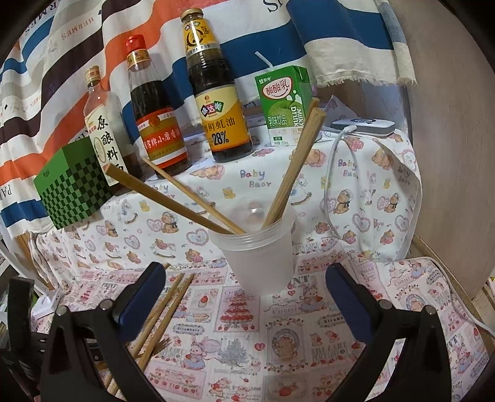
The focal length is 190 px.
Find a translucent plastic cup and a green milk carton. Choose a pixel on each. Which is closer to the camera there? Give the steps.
Translucent plastic cup: at (258, 256), depth ≈ 17.8 cm
Green milk carton: at (284, 90), depth ≈ 20.2 cm
Compare the depths: 17.8 < 20.2
Closer to the camera: translucent plastic cup
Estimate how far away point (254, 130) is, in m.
0.320
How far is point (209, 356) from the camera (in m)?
0.154
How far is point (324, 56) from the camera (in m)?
0.136
